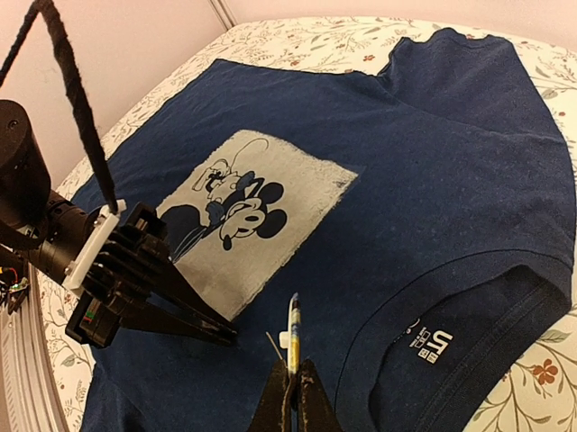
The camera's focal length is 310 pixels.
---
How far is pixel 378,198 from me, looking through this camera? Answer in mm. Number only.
229
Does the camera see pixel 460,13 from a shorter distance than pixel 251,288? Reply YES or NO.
NO
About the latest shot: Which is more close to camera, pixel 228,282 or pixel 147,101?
pixel 228,282
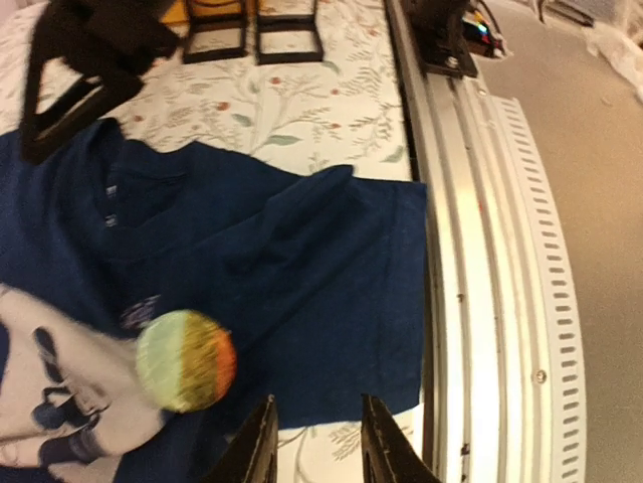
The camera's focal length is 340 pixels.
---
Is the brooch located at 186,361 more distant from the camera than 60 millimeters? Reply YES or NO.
YES
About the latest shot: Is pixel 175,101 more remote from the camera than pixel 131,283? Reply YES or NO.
YES
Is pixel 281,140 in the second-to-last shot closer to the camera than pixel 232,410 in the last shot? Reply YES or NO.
NO
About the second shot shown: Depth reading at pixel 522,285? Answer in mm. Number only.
227
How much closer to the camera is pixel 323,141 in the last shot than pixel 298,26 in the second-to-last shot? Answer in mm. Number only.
251
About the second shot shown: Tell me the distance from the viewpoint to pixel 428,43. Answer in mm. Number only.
328
